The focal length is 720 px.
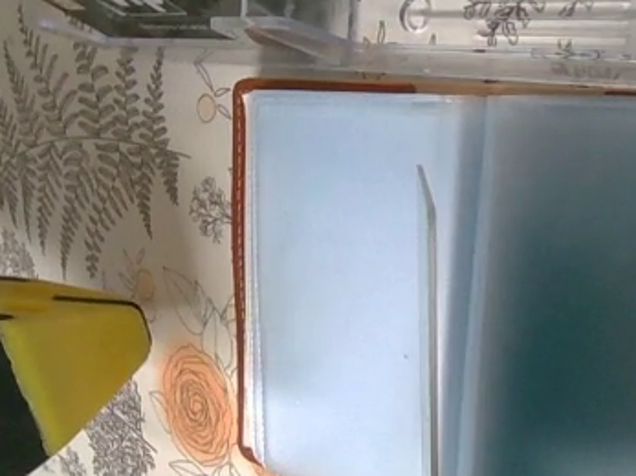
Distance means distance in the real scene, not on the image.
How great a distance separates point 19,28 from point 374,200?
201 mm

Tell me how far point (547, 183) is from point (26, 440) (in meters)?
0.134

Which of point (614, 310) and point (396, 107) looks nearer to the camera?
point (614, 310)

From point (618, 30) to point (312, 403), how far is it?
104 millimetres

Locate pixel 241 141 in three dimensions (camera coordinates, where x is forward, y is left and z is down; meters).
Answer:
(0.182, 0.018, -0.023)

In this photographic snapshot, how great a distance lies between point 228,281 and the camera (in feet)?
0.685

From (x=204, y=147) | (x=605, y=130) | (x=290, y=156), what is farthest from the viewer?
(x=204, y=147)

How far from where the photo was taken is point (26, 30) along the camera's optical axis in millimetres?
288

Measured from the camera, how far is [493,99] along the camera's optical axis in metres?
0.127

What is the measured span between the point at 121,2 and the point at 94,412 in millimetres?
101

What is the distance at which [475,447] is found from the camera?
0.432 feet

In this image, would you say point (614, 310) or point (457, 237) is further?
point (457, 237)

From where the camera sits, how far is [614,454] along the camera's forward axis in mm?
110

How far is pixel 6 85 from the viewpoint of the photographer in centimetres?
30.6

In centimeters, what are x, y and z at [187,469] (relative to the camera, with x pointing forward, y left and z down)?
(23.7, 4.2, 7.6)

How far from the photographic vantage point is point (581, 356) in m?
0.114

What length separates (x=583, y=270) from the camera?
4.41 inches

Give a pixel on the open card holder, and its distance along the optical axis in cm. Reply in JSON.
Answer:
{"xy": [330, 332], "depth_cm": 16.1}
